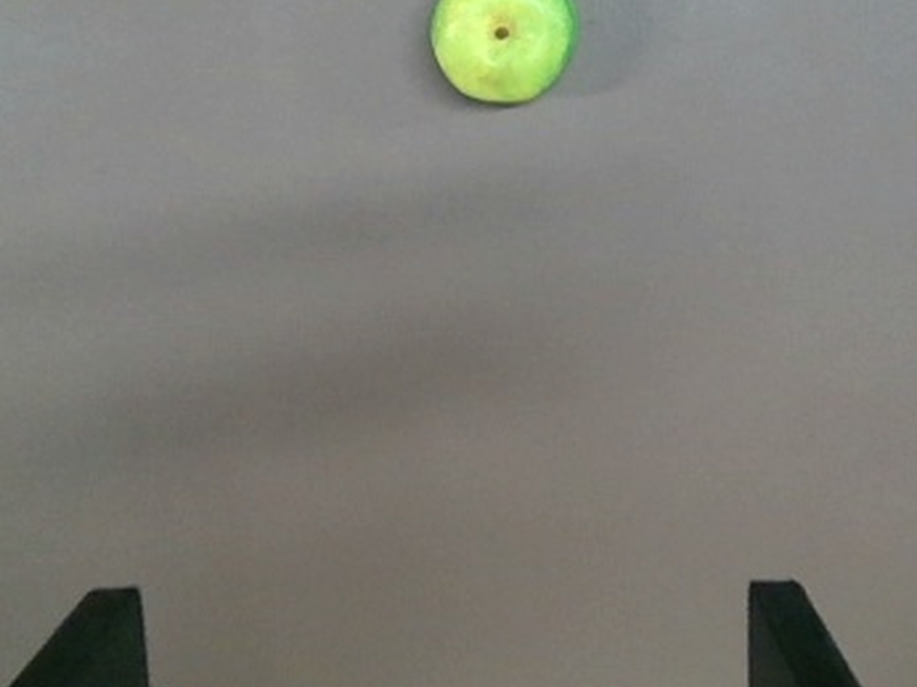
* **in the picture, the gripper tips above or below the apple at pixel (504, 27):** below
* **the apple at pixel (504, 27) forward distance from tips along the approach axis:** 397 millimetres
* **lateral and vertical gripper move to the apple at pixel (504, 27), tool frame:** right: 9 millimetres and up: 121 millimetres
